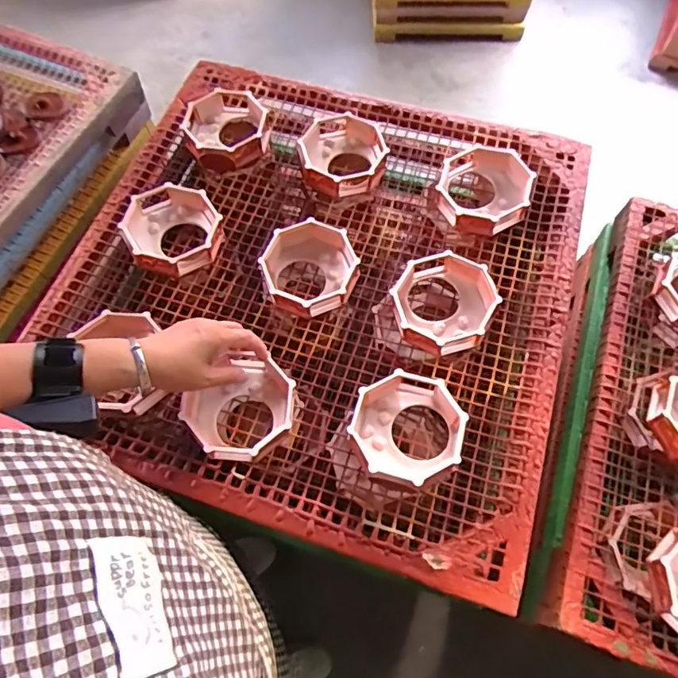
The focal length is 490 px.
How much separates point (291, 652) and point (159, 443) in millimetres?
835

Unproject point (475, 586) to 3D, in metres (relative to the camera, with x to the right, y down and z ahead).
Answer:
(0.133, 0.241, 0.474)

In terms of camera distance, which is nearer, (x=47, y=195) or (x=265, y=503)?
(x=265, y=503)

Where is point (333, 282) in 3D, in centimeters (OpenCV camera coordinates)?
(-0.8, -7.5, 64.5)

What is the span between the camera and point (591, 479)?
0.570 m

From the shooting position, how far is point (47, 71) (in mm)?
858

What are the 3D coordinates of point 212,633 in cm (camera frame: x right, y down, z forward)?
(-7.6, 17.7, 29.2)

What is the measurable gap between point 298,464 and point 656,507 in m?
0.425

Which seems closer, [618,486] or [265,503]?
[265,503]

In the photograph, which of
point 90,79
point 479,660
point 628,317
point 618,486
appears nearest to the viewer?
point 618,486

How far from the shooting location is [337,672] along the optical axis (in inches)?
44.59

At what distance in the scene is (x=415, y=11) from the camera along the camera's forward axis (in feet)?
6.227

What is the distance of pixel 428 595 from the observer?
1176 millimetres

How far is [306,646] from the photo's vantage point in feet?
3.710

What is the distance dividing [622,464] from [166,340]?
0.537 metres

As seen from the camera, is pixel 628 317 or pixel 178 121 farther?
pixel 178 121

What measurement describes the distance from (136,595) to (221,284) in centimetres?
45.6

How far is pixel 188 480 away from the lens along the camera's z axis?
0.525 m

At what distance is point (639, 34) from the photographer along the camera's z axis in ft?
6.608

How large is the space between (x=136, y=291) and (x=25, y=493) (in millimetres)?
443

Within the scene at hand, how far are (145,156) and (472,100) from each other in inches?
62.60

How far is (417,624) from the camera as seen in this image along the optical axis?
1.162 meters

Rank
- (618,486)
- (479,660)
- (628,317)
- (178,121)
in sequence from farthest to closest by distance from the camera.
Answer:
(479,660) > (178,121) > (628,317) > (618,486)
